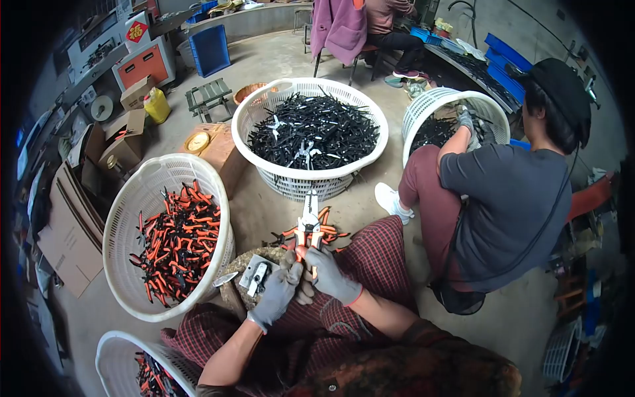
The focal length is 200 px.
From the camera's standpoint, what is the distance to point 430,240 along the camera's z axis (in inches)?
23.52

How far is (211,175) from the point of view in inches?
24.55

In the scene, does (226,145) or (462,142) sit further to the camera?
(226,145)

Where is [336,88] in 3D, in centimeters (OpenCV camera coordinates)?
(6.6, -62.8, 94.8)

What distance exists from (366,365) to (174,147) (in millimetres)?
1495

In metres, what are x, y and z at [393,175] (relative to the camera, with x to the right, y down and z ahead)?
(0.389, -0.176, 1.077)

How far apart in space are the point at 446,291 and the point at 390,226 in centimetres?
35.2

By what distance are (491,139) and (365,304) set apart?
68.1 cm

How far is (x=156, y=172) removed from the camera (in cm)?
66.9

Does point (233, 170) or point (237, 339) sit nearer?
point (237, 339)

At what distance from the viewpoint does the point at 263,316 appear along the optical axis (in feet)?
0.98

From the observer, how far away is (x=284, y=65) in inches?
64.74

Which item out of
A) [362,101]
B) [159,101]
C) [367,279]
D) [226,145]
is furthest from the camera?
[159,101]

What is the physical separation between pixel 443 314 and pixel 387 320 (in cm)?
68.1

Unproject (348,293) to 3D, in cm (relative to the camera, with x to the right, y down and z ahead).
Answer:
(4.5, 15.7, 34.6)

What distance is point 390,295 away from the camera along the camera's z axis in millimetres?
454

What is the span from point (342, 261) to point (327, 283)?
185mm

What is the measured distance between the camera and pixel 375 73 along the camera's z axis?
1630 mm

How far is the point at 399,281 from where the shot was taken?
0.46 metres

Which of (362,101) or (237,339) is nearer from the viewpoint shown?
(237,339)

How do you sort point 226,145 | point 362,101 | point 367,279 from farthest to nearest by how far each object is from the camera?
point 362,101
point 226,145
point 367,279

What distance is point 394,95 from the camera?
1505 millimetres

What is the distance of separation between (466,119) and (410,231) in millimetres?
591
